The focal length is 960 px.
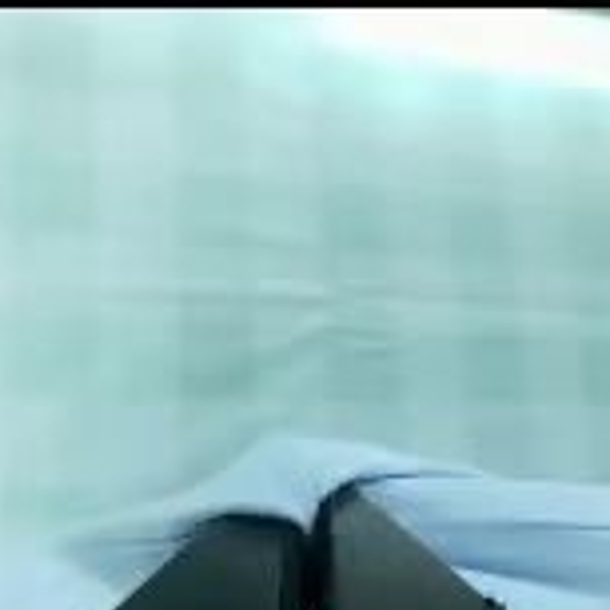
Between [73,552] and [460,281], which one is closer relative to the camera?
[73,552]

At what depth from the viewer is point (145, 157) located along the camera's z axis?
486mm

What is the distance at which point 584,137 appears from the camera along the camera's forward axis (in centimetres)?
58.5

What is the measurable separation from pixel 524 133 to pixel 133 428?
292 mm

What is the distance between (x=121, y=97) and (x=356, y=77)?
0.134 metres

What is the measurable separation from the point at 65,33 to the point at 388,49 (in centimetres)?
17.9

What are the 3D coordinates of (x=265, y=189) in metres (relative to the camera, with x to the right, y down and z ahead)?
(-0.021, -0.060, 0.504)

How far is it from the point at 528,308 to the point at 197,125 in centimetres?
20.7

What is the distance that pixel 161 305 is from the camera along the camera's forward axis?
466 millimetres

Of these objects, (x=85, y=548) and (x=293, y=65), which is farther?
(x=293, y=65)

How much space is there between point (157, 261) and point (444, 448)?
0.174 metres

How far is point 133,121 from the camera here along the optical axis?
48.9cm

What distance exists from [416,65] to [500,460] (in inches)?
9.06

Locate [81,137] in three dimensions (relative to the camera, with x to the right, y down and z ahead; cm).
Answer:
(-10.9, -8.2, 47.7)

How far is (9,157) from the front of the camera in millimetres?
463

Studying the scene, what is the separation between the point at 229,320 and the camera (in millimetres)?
474

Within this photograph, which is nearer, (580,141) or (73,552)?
(73,552)

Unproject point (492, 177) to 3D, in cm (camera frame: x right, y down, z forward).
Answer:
(10.8, -7.3, 55.4)

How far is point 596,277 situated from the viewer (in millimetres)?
558

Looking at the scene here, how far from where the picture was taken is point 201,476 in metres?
0.446

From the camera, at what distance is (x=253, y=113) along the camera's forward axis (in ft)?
1.689
